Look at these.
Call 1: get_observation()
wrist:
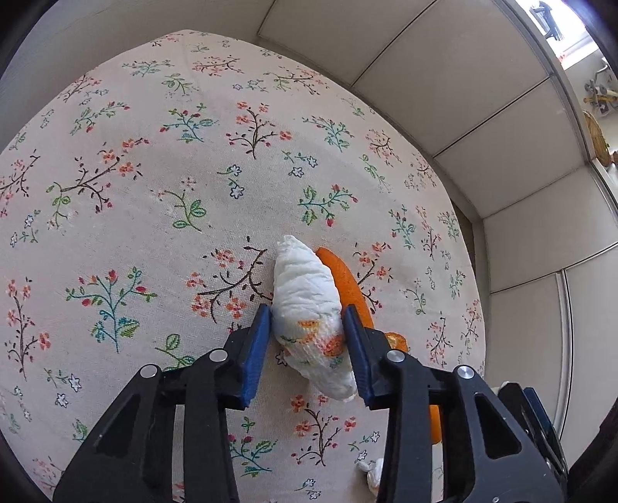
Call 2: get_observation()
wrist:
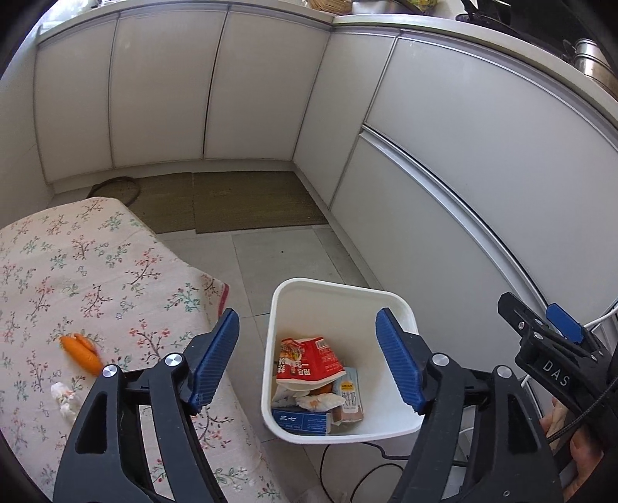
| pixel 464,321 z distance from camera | 39.2 cm |
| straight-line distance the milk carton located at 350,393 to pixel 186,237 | 61.5 cm |
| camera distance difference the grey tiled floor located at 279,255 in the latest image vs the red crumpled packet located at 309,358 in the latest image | 30.7 cm |
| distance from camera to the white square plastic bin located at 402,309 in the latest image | 35.8 cm |
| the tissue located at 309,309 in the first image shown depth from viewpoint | 11.1 cm |
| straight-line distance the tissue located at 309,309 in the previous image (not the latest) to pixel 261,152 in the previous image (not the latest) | 11.2 cm |
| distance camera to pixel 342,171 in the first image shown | 18.7 cm |
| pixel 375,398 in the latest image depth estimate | 36.3 cm |
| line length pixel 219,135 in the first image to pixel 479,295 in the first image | 98.0 cm |
